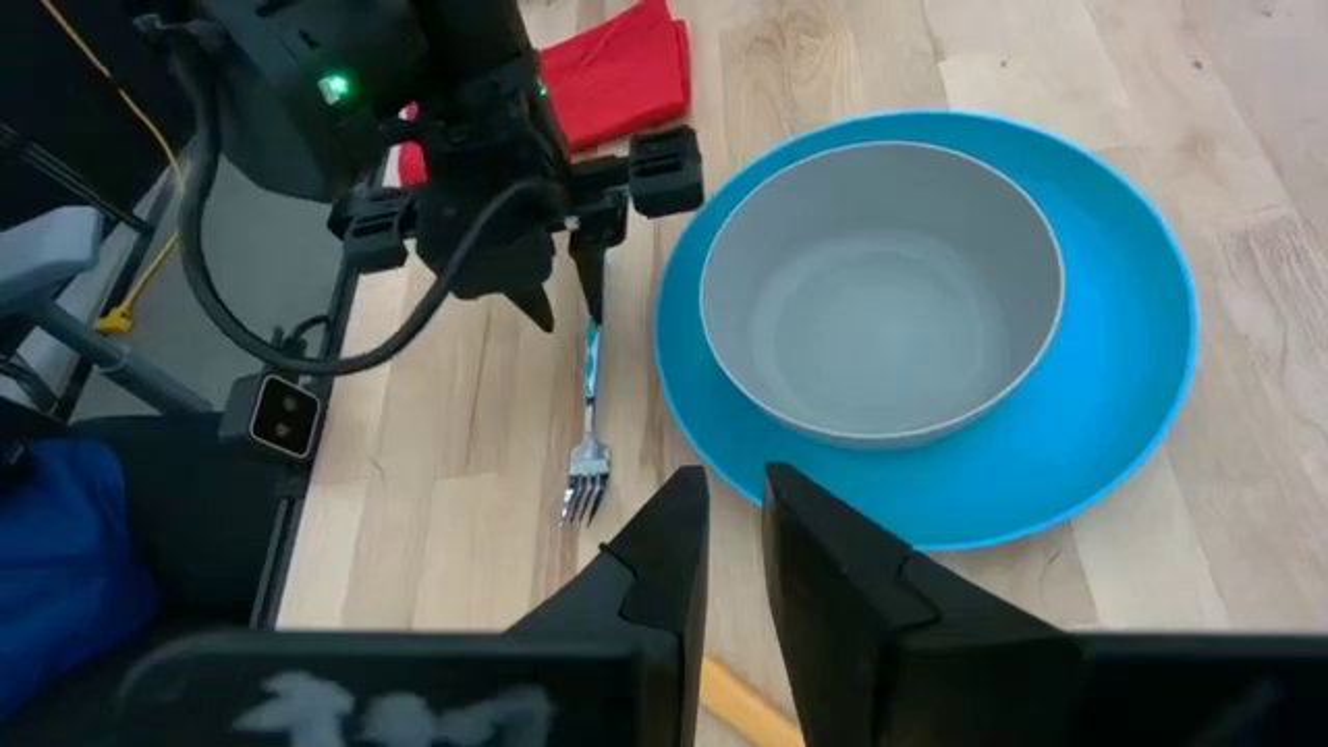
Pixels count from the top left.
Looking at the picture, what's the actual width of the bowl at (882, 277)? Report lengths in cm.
15.5
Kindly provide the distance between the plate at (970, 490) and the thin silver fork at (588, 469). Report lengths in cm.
19.0
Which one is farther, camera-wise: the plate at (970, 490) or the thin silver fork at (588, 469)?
thin silver fork
